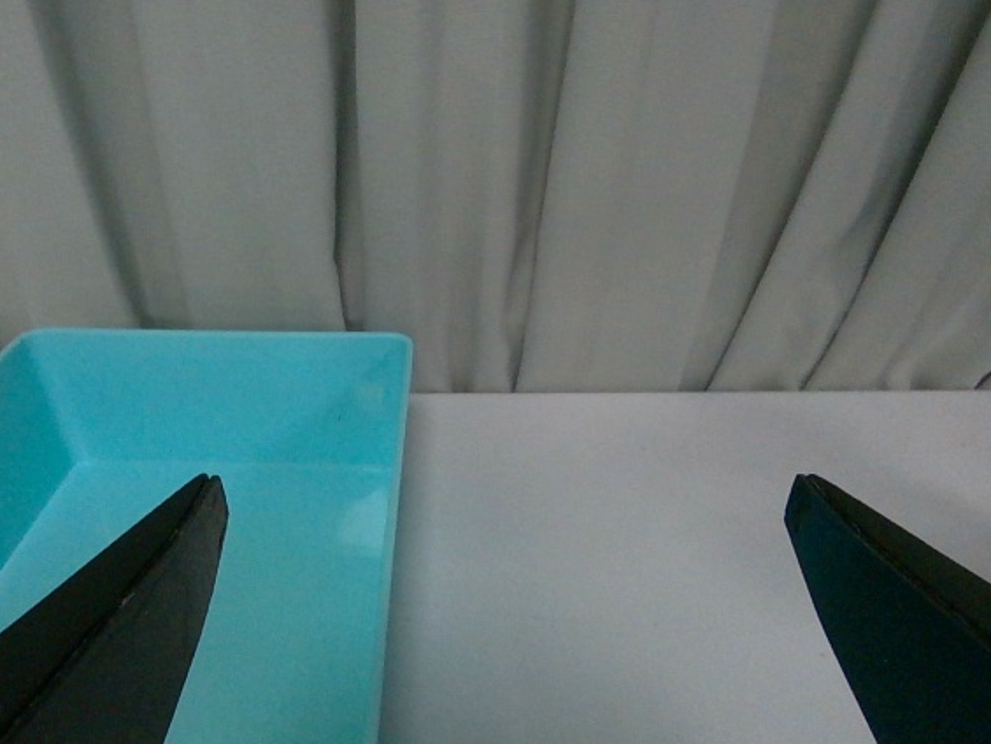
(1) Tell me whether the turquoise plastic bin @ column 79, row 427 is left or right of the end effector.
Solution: left
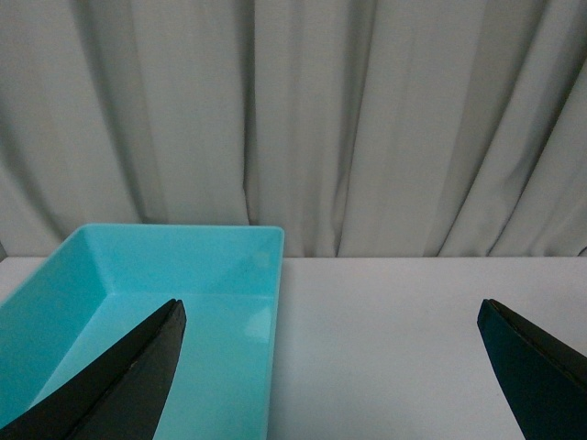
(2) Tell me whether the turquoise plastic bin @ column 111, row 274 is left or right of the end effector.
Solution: left
